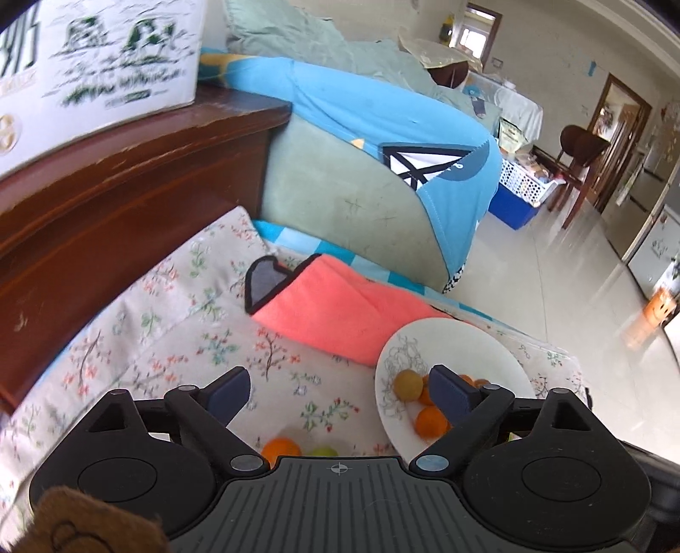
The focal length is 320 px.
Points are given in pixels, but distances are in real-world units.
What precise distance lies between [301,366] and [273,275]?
112mm

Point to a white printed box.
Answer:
(98,64)

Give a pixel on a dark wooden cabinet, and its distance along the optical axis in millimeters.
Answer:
(106, 204), 206 millimeters

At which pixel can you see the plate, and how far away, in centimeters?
(459, 340), 35.3 centimeters

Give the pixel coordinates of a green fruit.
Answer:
[322, 451]

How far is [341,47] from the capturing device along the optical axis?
79.9cm

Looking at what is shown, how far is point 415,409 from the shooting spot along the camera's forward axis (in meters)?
0.280

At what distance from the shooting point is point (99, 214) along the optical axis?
20.4cm

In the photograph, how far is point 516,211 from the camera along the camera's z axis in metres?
1.533

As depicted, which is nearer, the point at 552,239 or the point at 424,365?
the point at 424,365

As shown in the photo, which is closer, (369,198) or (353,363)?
(353,363)

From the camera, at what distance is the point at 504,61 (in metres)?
3.056

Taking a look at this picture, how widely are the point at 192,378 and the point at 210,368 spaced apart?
2.0 centimetres

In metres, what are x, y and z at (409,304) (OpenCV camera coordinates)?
(0.081, 0.012, 0.370)

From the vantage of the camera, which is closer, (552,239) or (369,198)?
(369,198)

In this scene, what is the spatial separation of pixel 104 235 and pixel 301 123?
298mm

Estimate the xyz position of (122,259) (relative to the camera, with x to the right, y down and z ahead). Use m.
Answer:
(-0.210, -0.034, 0.252)

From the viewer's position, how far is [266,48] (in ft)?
1.624

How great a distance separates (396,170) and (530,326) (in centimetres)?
89.9

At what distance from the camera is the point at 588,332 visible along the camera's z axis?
3.570ft

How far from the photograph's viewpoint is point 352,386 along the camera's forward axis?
0.976 feet
